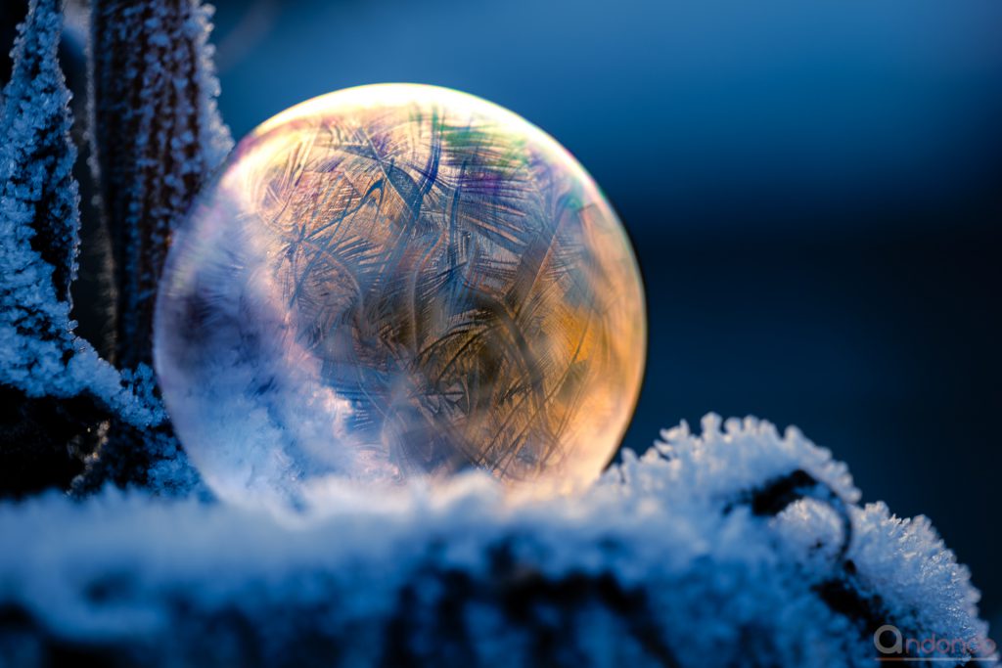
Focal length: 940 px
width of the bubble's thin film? Around 0.039 meters.
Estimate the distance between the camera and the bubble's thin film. Around 0.075 meters.
